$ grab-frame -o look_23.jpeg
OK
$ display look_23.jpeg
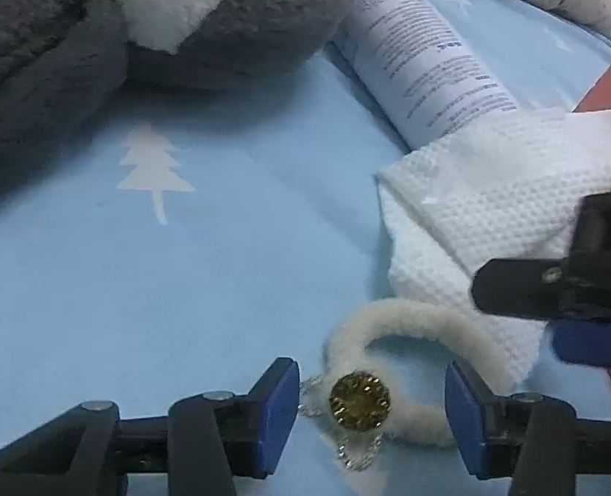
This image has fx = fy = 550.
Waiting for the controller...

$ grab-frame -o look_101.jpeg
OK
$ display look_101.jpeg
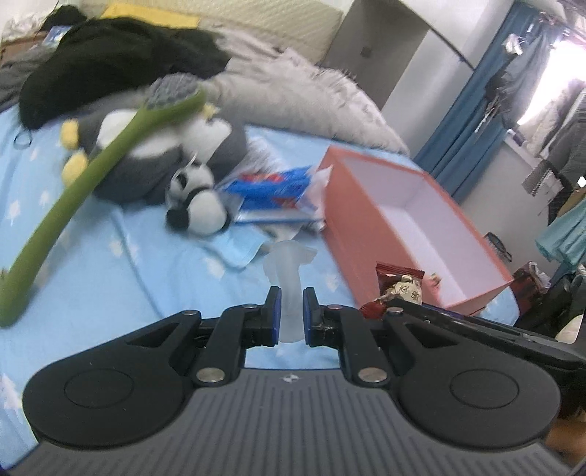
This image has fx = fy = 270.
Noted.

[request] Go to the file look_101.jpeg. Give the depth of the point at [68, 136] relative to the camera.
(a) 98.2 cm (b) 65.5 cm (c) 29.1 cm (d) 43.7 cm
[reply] c
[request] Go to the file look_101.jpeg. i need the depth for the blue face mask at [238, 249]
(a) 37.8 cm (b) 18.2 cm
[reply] a
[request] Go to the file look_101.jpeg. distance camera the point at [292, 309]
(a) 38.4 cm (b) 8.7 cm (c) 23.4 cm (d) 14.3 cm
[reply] d
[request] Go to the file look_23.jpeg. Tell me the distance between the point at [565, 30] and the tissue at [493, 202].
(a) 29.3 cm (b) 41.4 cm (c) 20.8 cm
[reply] b
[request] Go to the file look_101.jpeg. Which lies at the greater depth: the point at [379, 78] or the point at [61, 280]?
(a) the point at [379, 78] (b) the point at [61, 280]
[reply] a
